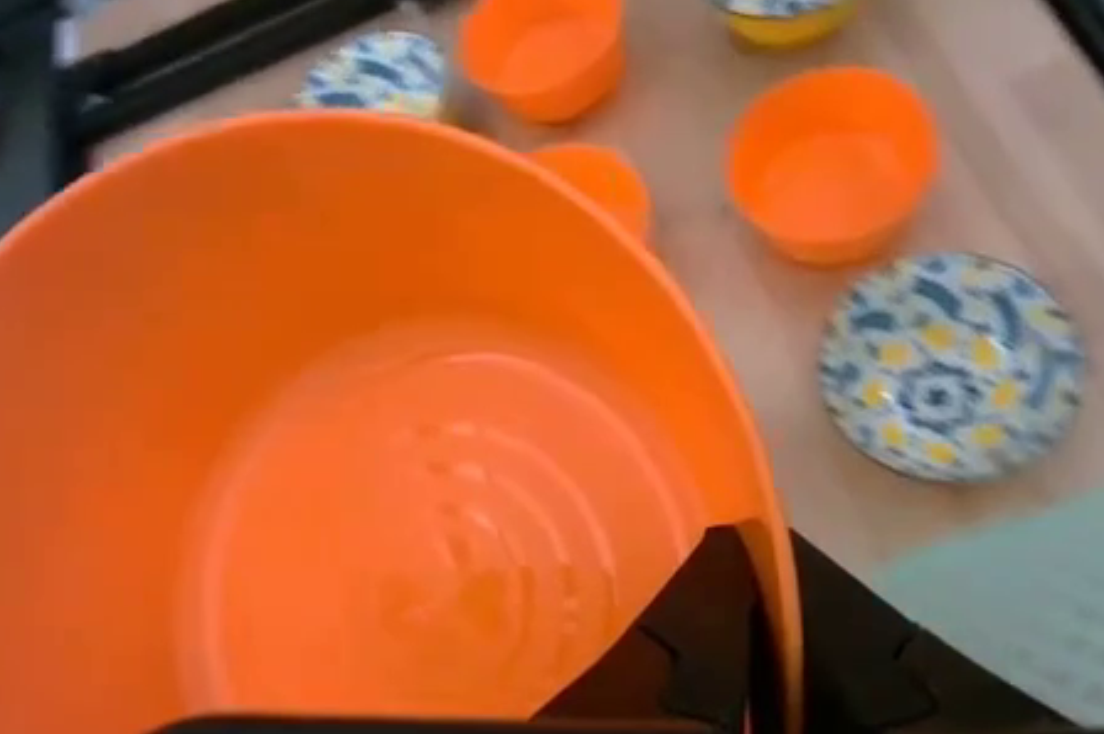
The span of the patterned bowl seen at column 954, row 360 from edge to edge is 12 cm.
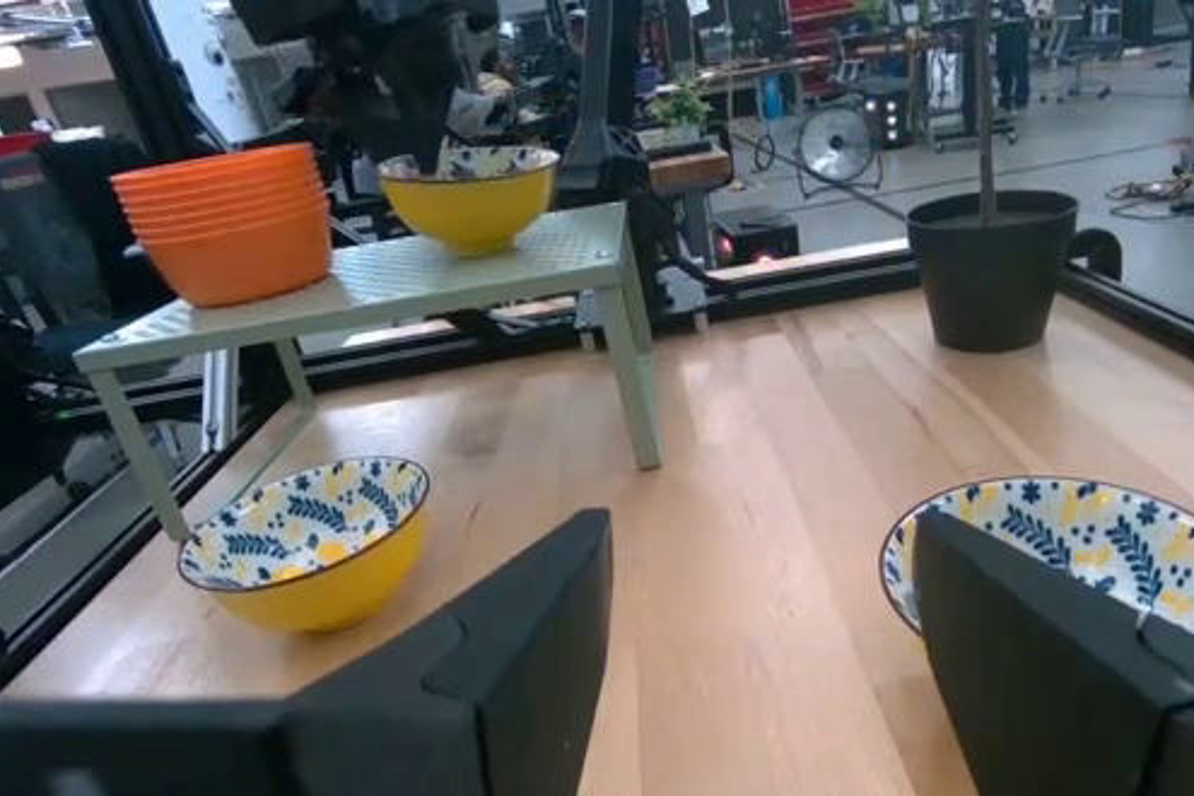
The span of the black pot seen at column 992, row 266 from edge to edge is 11 cm.
